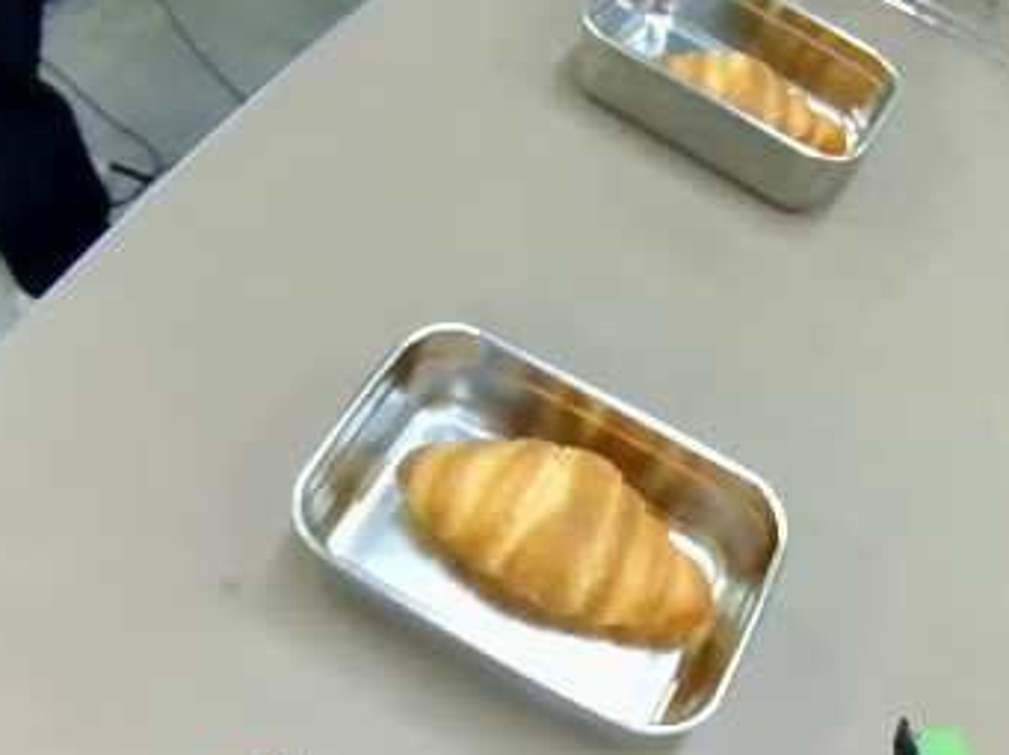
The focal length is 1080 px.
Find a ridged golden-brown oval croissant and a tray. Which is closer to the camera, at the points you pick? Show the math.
Ridged golden-brown oval croissant: at (537, 516), depth ≈ 43.7 cm
Tray: at (451, 383), depth ≈ 48.4 cm
Comparison: 43.7 < 48.4
Closer to the camera: ridged golden-brown oval croissant
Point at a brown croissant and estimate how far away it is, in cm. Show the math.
Location: (735, 78)
Edge pixels: (693, 54), (844, 136)
Size in the image = √((844 − 693)² + (136 − 54)²) = 172 px
True size ≈ 10.5 cm
Depth = focal length × true size / size in the image = 1080 × 10.5 / 172 = 65.9 cm
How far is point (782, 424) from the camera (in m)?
0.542
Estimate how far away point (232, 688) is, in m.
0.419
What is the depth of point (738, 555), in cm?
46.5
